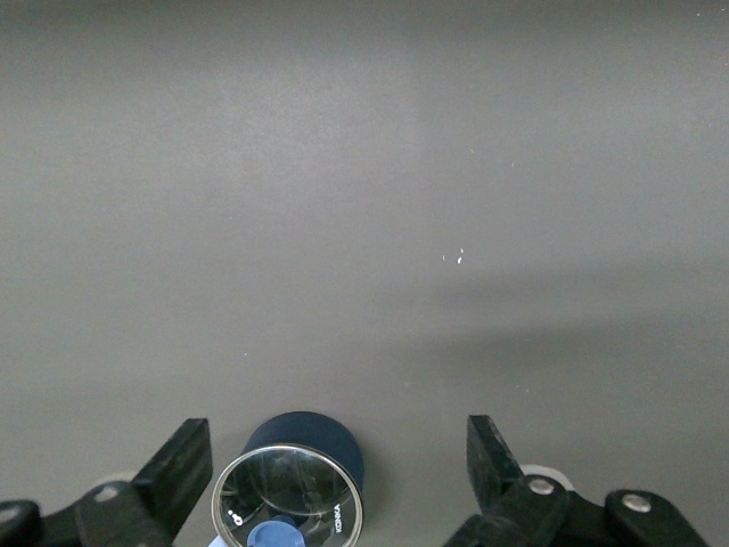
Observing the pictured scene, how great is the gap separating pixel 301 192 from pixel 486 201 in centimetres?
21.1

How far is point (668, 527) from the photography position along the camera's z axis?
0.294 feet

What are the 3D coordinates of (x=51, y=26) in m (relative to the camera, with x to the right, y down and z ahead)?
(-0.348, -0.277, 0.483)

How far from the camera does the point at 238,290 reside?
53.4cm

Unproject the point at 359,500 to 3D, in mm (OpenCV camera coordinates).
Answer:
(-10, 249, 492)

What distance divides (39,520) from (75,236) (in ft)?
1.721

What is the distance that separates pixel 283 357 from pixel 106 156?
0.314 m

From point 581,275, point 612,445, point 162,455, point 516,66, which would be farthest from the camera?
point 612,445

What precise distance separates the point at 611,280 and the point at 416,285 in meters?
0.224

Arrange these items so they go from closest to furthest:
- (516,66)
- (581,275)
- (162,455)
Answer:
(162,455), (516,66), (581,275)

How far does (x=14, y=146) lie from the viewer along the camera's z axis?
0.514m

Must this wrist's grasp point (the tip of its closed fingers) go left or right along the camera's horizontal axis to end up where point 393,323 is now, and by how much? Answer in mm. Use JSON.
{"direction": "right", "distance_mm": 41}

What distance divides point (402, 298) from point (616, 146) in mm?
287

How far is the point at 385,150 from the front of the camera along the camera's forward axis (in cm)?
49.1

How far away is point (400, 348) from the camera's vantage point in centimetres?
53.8

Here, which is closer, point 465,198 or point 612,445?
point 465,198

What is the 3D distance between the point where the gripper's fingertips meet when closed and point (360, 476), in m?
0.425

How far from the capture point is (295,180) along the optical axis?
50.3 centimetres

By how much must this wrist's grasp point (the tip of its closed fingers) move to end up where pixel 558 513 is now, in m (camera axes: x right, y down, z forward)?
(0.052, -0.011, -0.068)

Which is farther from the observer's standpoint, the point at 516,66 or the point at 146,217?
the point at 146,217

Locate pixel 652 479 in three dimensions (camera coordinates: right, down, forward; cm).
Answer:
(36.1, 25.5, 55.6)

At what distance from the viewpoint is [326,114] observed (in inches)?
19.14

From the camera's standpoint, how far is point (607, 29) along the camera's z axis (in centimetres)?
45.2

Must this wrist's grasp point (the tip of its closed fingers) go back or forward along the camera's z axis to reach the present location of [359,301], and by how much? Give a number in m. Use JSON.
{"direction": "forward", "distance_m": 0.365}

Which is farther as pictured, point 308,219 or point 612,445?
point 612,445

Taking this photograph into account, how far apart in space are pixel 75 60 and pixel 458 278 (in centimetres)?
49.7

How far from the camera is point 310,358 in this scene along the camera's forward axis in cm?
54.8
